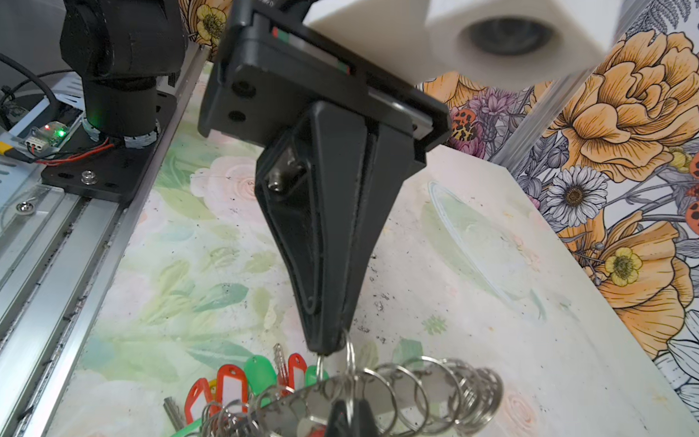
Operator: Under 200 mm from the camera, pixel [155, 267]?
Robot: no
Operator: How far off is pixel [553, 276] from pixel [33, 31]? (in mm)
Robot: 823 mm
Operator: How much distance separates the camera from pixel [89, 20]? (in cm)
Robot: 26.8 cm
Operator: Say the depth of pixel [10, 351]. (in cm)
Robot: 20.6 cm
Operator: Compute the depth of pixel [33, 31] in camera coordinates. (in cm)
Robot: 43.6 cm
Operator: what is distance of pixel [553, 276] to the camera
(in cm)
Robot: 54.2 cm
